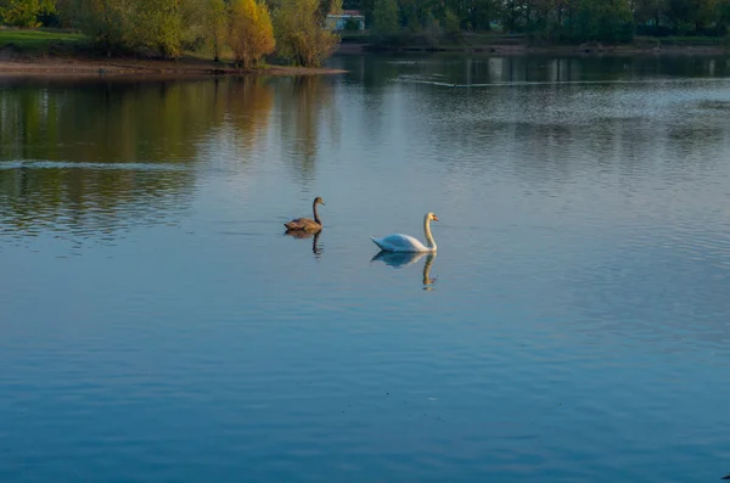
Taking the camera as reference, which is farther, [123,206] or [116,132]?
[116,132]

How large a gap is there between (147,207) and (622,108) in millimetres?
43988

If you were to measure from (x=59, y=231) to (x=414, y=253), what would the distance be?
1003 centimetres

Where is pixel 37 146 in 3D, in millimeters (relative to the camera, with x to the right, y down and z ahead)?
(-14320, -4145, 49531)

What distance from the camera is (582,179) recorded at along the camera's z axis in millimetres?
41562

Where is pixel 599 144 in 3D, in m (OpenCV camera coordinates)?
(10.84, -4.51, 52.50)

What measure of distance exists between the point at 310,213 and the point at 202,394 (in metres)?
16.3

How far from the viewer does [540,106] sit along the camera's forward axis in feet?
242

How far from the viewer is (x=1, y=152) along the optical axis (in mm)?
47531

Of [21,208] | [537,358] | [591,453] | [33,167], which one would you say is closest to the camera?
[591,453]

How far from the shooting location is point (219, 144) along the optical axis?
51.0 meters

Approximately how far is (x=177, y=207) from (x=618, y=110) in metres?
42.4

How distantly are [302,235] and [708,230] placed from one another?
1153 centimetres

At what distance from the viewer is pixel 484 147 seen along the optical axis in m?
50.5

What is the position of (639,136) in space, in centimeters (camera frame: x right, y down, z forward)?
(1345, -513, 5559)

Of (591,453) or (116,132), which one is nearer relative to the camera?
(591,453)

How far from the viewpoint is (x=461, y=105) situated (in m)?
72.9

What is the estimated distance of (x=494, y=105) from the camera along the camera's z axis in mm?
73625

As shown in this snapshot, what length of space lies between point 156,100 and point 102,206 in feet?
126

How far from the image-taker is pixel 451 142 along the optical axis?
5216 centimetres

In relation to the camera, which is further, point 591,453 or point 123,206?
point 123,206

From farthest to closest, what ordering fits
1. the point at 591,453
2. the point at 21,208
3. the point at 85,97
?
1. the point at 85,97
2. the point at 21,208
3. the point at 591,453

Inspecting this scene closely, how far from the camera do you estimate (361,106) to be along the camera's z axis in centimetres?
7156
